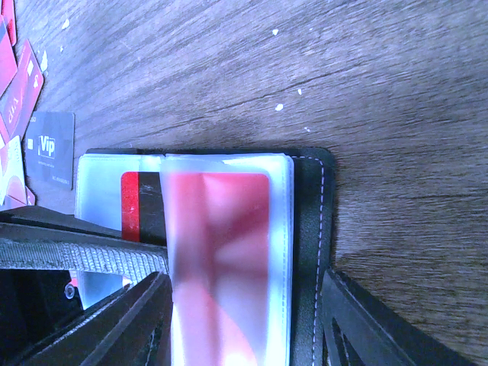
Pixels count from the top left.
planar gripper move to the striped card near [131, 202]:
Left 4 cm, up 2 cm
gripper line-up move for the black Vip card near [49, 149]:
Left 15 cm, up 0 cm
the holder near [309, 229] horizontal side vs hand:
Right
